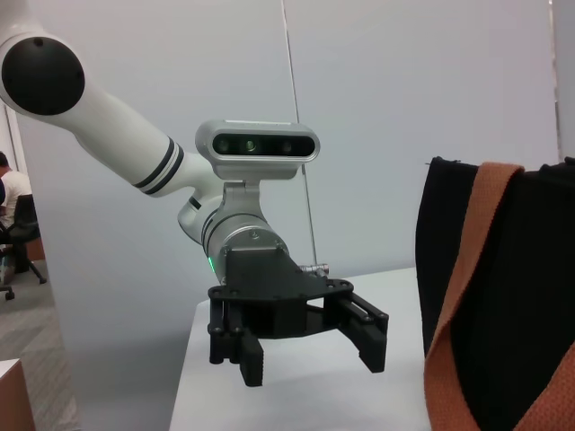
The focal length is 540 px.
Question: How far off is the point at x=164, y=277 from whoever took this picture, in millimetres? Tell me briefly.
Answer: Looks like 823 millimeters.

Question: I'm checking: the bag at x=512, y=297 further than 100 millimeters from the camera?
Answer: Yes.

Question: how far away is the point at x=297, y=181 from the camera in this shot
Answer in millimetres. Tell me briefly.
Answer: 836 millimeters from the camera.

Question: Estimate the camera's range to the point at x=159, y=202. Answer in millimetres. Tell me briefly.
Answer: About 807 millimeters from the camera.

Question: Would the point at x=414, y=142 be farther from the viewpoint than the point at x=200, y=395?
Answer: Yes.

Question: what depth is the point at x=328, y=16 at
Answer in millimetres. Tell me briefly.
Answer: Roughly 801 millimeters.

